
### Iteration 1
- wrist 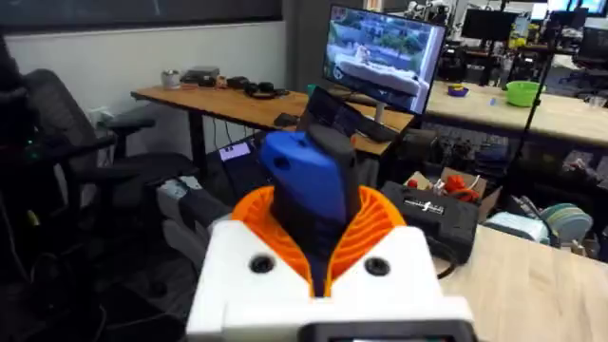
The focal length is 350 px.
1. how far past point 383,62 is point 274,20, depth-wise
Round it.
1.9 metres
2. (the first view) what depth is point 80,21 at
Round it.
2.0 metres
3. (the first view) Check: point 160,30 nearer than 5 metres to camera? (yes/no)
yes

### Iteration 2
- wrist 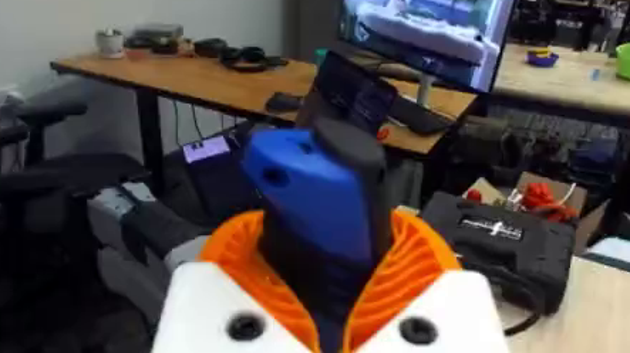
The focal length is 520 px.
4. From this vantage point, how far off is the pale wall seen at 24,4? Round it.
2.1 metres
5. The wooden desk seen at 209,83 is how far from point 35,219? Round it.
0.8 metres

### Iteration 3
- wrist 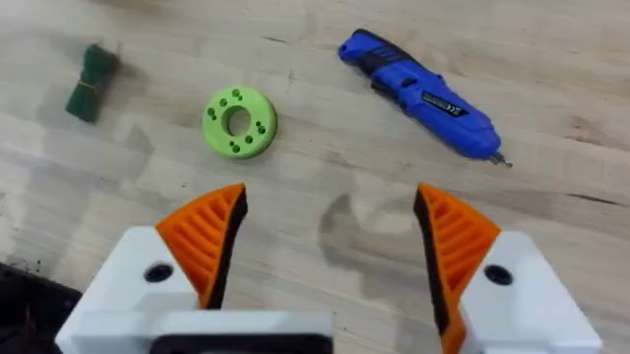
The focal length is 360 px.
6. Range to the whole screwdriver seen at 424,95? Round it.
0.4 metres
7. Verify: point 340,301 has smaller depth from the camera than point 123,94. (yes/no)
yes
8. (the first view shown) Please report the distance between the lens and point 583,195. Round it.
1.9 metres
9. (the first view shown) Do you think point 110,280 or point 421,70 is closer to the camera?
point 421,70
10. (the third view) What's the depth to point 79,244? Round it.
0.5 metres
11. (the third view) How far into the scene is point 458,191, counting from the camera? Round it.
0.4 metres
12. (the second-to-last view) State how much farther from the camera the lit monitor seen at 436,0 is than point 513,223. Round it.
0.7 metres
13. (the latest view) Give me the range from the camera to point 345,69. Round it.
0.4 metres
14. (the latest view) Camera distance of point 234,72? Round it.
0.5 metres
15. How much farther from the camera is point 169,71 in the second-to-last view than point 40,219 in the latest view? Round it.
1.6 metres
